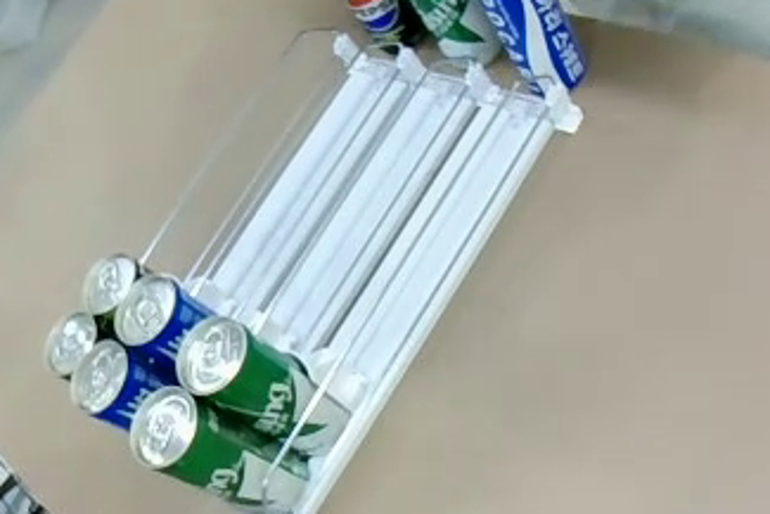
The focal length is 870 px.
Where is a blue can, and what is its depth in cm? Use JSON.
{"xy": [155, 318], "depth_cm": 55.4}
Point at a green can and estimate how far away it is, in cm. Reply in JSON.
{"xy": [261, 384], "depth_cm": 51.8}
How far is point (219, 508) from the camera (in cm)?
64.2
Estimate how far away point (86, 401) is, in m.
0.553
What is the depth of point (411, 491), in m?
0.568
